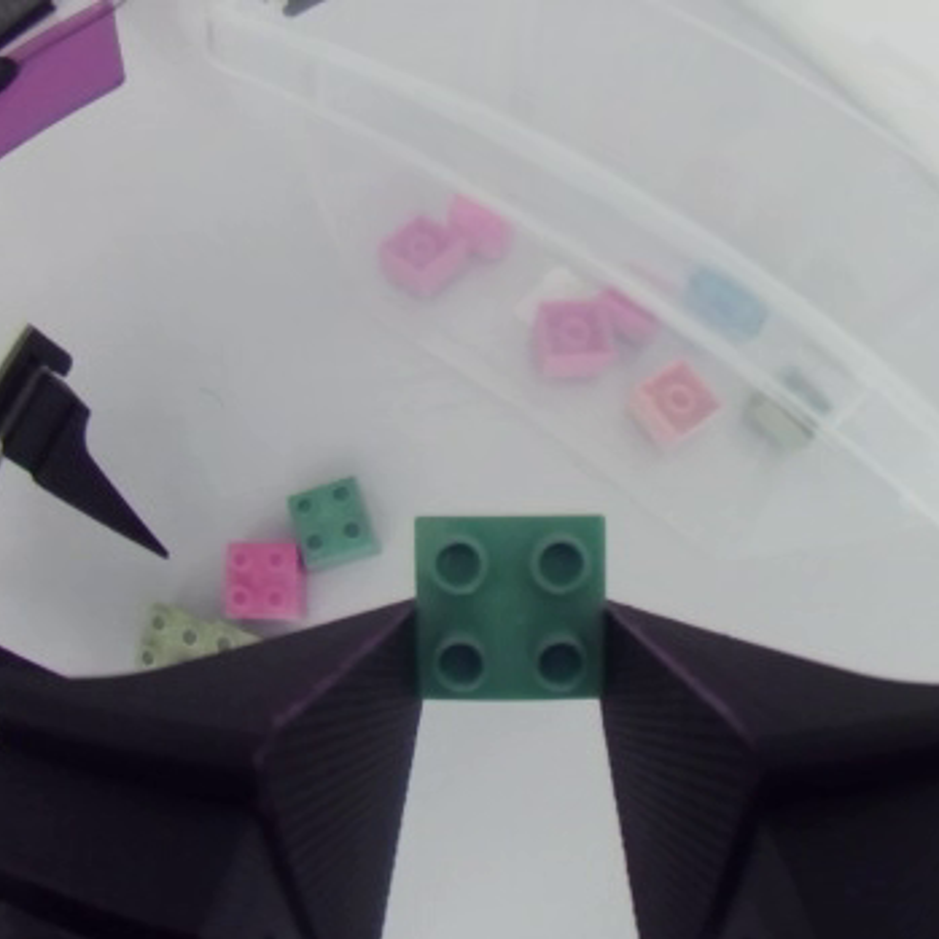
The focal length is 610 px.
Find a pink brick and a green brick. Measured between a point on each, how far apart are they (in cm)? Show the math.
Pink brick: pixel (265, 569), depth ~ 23.1 cm
Green brick: pixel (509, 569), depth ~ 9.5 cm
Difference across the image ~ 10.6 cm
Depth difference = 23.1 - 9.5 = 13.6 cm
Total distance = sqrt(difference across the image**2 + depth difference**2) = sqrt(10.6**2 + 13.6**2) = 17.2 cm
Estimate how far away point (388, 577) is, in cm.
25.4
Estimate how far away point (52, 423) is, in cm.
15.8
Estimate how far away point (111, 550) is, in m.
0.24
